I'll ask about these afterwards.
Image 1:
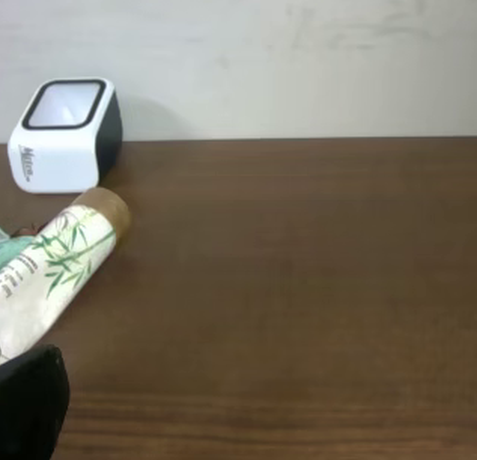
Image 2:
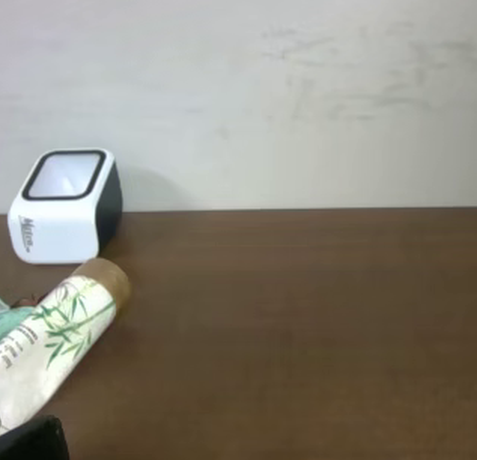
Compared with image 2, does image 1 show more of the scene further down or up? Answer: down
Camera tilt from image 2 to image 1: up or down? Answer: down
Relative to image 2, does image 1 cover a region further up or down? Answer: down
